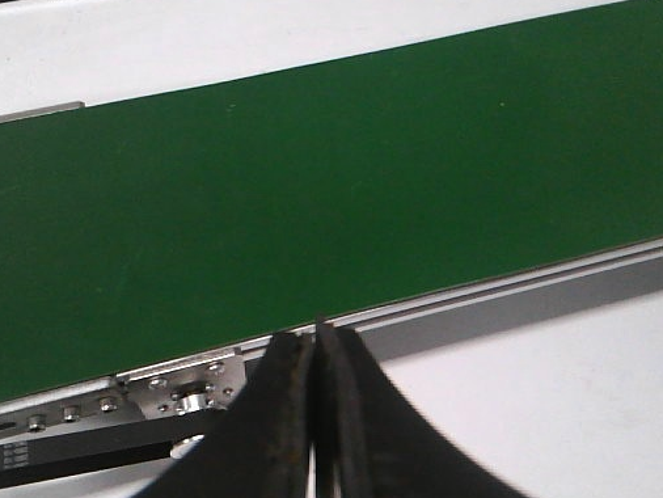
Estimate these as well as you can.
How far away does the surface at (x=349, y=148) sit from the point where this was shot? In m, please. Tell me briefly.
0.325 meters or so.
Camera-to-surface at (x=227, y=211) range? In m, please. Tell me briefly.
Approximately 0.305 meters.
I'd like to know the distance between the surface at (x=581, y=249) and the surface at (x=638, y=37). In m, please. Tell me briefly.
About 0.150 meters, straight-line.
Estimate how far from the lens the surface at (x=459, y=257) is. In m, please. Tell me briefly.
Looks like 0.296 meters.
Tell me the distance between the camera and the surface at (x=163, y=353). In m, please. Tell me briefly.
I'd say 0.270 meters.
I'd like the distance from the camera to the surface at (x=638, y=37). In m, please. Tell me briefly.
Roughly 0.368 meters from the viewpoint.
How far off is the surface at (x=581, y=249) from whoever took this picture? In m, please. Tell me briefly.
About 0.300 meters from the camera.
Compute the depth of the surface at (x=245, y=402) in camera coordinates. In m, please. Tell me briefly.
Estimated at 0.090 meters.
